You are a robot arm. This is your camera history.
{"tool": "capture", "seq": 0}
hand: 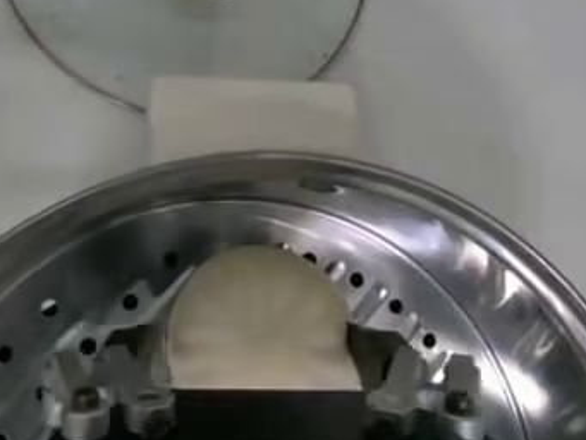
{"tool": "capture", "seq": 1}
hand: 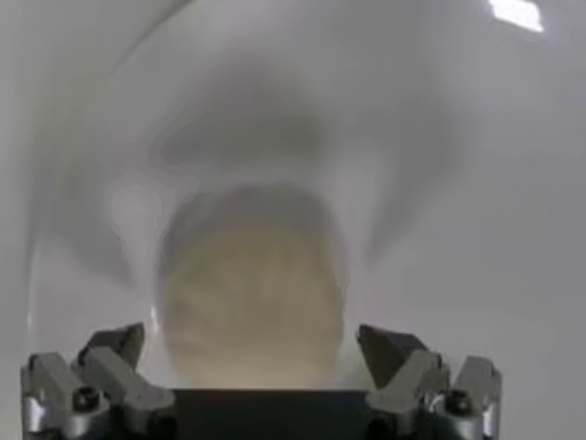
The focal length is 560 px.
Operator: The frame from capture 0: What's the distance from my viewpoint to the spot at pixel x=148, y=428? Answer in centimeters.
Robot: 14.5
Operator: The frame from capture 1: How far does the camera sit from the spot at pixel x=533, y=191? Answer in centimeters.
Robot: 27.6
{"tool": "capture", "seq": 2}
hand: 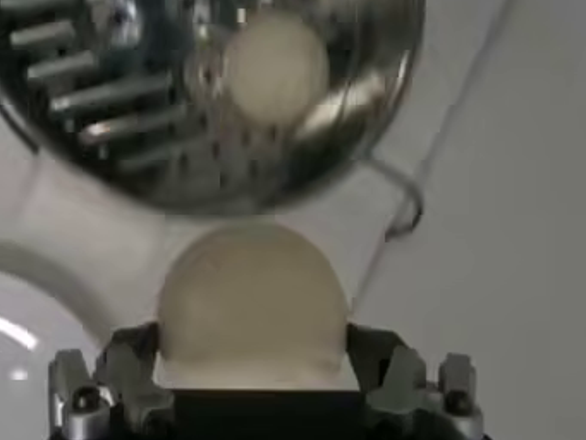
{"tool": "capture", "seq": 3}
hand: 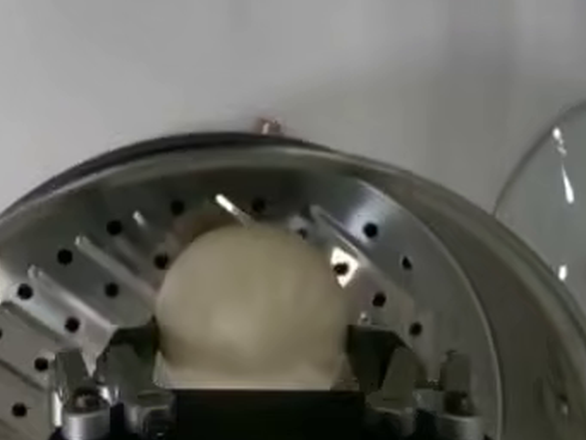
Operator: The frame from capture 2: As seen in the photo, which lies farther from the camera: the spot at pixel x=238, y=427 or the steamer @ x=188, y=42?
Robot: steamer @ x=188, y=42
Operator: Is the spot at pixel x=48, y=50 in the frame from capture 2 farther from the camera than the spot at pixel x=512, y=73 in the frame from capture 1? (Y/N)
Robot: Y
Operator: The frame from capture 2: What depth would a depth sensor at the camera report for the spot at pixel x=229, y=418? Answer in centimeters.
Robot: 15.4
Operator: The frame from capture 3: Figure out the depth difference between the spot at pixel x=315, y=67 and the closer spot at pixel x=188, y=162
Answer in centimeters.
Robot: 21.8
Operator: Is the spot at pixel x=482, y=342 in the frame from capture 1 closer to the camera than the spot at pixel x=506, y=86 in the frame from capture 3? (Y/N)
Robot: Y
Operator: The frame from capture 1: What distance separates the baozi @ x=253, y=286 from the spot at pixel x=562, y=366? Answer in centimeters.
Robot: 15.4
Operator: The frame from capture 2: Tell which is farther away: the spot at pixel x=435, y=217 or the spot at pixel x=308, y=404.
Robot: spot at pixel x=435, y=217
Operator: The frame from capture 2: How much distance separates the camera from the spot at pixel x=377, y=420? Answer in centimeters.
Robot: 15.6
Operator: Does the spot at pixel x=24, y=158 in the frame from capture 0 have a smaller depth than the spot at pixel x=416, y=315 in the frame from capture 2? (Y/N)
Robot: Y
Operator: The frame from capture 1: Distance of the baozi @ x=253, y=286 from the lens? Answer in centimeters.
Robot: 26.8
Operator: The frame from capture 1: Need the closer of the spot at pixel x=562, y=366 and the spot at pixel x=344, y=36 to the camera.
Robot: spot at pixel x=344, y=36
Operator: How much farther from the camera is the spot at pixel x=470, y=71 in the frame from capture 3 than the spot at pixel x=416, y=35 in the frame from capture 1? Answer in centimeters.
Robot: 17.3
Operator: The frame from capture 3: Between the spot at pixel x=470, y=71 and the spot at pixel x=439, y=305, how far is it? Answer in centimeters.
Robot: 21.4
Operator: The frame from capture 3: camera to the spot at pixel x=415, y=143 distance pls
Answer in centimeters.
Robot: 42.0
